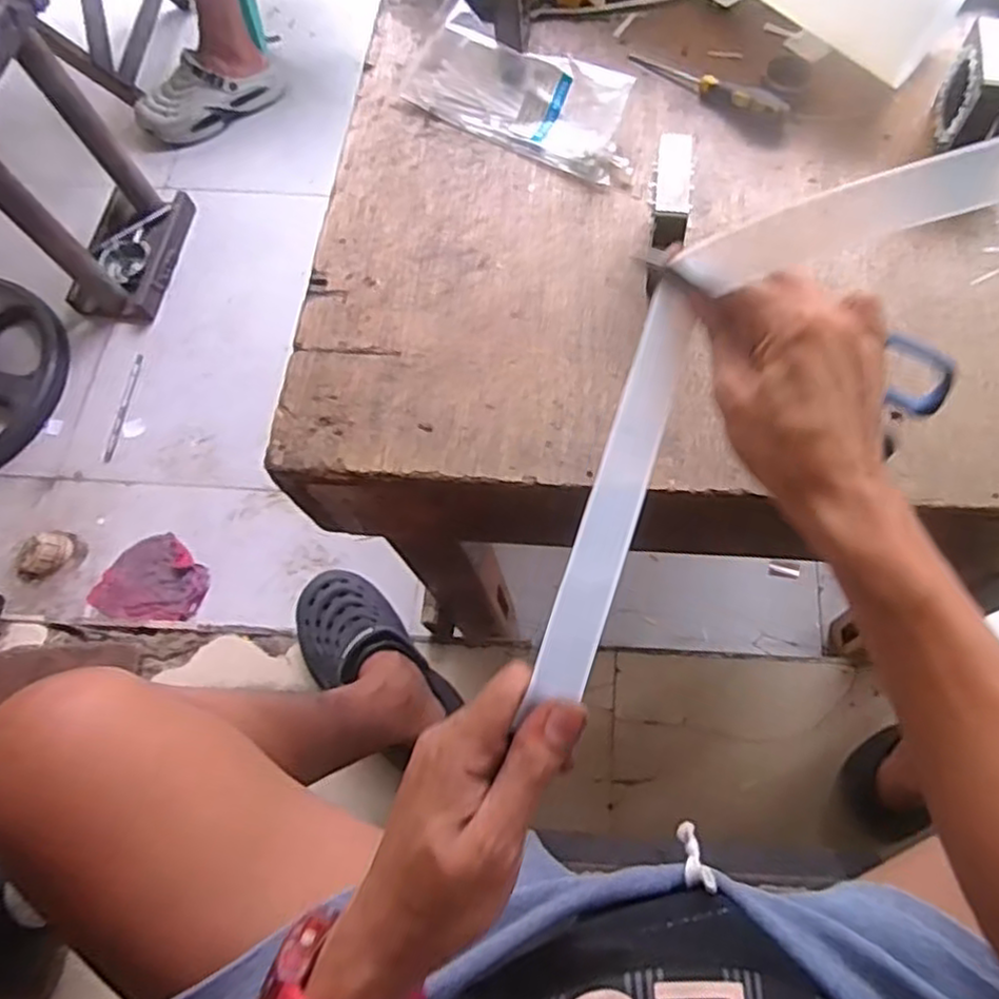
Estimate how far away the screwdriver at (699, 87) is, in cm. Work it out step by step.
Edges: (630, 61), (790, 107)
True span across the view ≈ 13.1 cm
Span in pixels = sqrt((790 - 630)^2 + (107 - 61)^2) = 166 px
Focal length ≈ 720 px
Depth = focal length * true span / span in pixels = 720 * 13.1 / 166 = 56.8 cm
